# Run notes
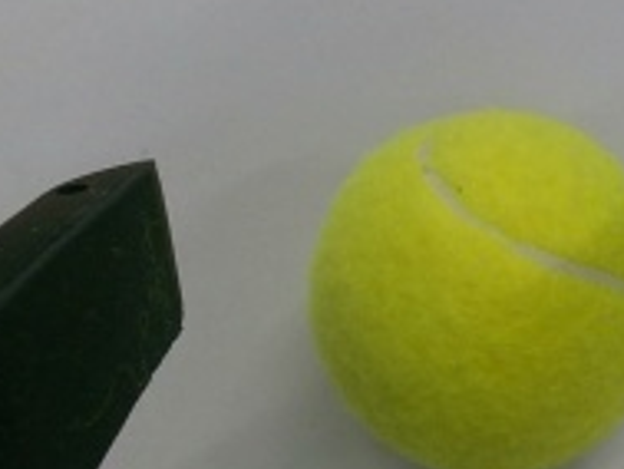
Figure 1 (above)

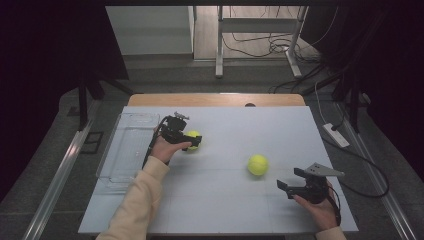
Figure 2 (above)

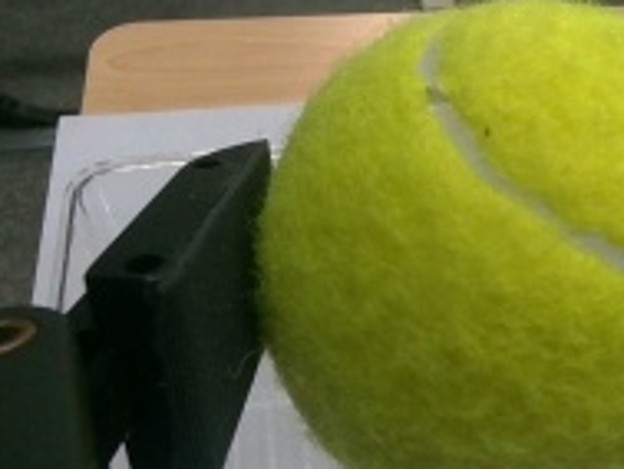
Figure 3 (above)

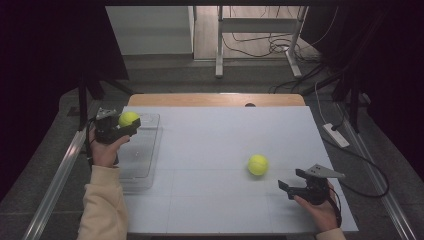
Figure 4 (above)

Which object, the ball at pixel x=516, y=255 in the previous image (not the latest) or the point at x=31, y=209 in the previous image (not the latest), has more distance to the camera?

the point at x=31, y=209 in the previous image (not the latest)

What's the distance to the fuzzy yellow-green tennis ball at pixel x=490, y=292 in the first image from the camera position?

0.100 m

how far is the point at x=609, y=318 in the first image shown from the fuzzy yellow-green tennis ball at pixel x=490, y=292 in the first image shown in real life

0.019 m

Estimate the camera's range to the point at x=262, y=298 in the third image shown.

0.098 m

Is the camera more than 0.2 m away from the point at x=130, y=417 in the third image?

no

